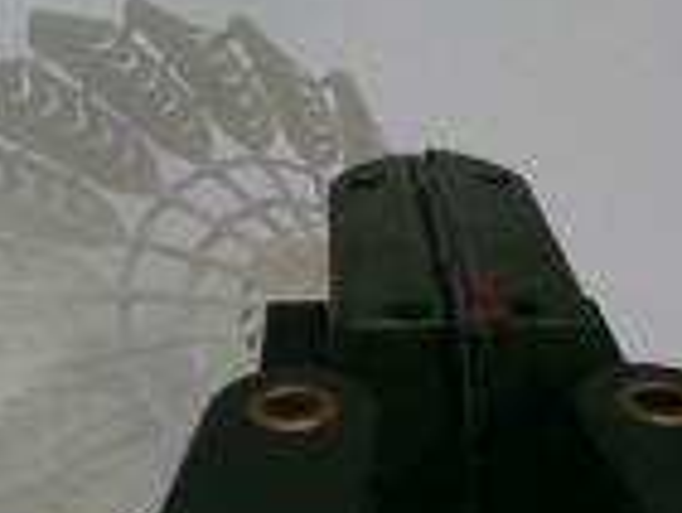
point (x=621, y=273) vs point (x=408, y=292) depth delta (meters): 0.15
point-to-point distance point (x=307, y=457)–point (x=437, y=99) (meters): 0.19
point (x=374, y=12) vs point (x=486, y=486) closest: point (x=486, y=486)
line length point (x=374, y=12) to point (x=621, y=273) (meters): 0.09
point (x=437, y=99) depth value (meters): 0.25
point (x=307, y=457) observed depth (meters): 0.07
